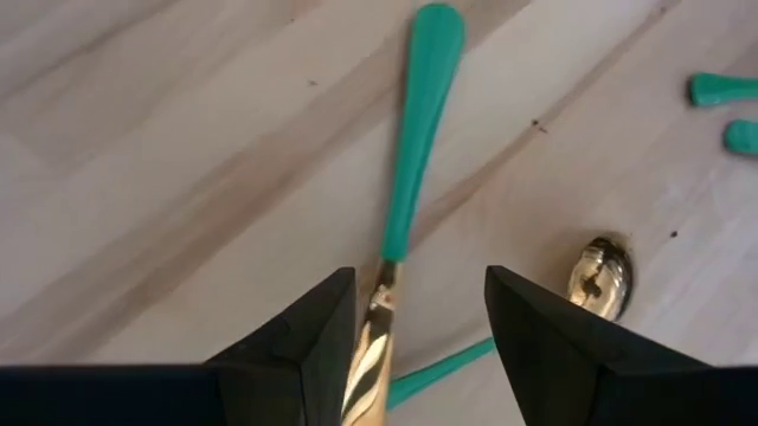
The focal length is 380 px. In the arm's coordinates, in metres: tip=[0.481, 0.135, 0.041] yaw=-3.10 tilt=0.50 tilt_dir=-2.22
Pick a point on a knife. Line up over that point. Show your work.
Knife: at (415, 118)
Spot straight below the gripper: (378, 267)
Gap right in the image ≈ 0.012 m
Gap up in the image ≈ 0.056 m
Image right, in the arm's axes = (cos(yaw), sin(yaw)) = (cos(-3.10), sin(-3.10)) = (-0.999, -0.042)
Image up, in the arm's axes = (-sin(yaw), cos(yaw)) = (0.042, -0.999)
Move = gap right × image right + gap up × image up = 0.012 × (-0.999, -0.042) + 0.056 × (0.042, -0.999) = (-0.010, -0.056) m
Target = tip + move = (0.481, 0.135) + (-0.010, -0.056) = (0.471, 0.079) m
Length of the move = √((-0.010)² + (-0.056)²) = 0.057 m
Already lined up (within 0.02 m)? 0.057 ≥ 0.02, so no
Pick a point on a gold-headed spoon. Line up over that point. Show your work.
Gold-headed spoon: at (599, 278)
Spot straight below the gripper: (378, 267)
Gap right in the image ≈ 0.105 m
Gap up in the image ≈ -0.008 m
Image right, in the arm's axes = (cos(yaw), sin(yaw)) = (cos(-3.10), sin(-3.10)) = (-0.999, -0.042)
Image up, in the arm's axes = (-sin(yaw), cos(yaw)) = (0.042, -0.999)
Move = gap right × image right + gap up × image up = 0.105 × (-0.999, -0.042) + (-0.008) × (0.042, -0.999) = (-0.105, 0.004) m
Target = tip + move = (0.481, 0.135) + (-0.105, 0.004) = (0.376, 0.139) m
Length of the move = √((-0.105)² + 0.004²) = 0.105 m
Already lined up (within 0.02 m)? 0.105 ≥ 0.02, so no
